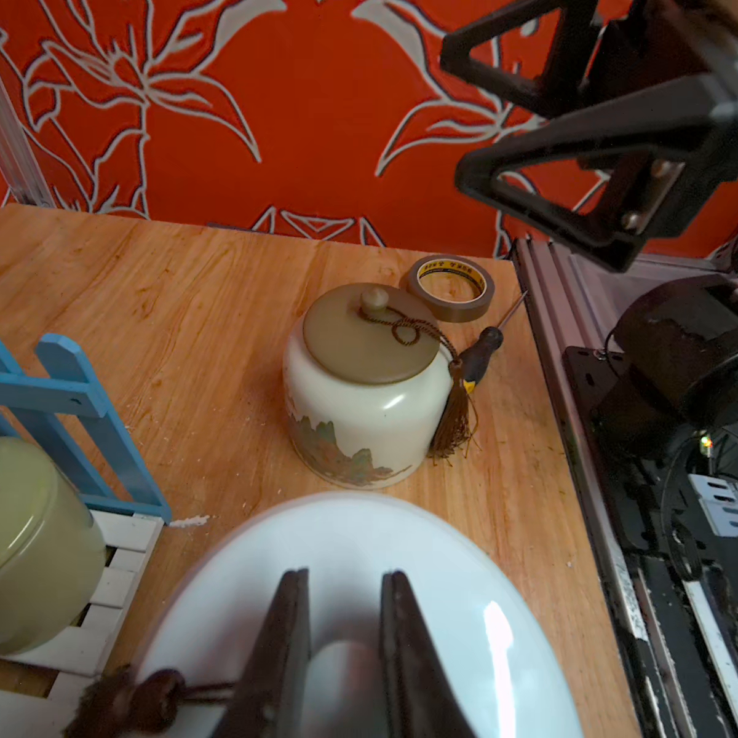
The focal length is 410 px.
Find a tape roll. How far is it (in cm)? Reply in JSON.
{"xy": [450, 311], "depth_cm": 45.7}
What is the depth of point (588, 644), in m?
0.263
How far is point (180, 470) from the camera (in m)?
0.327
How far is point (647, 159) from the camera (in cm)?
15.1
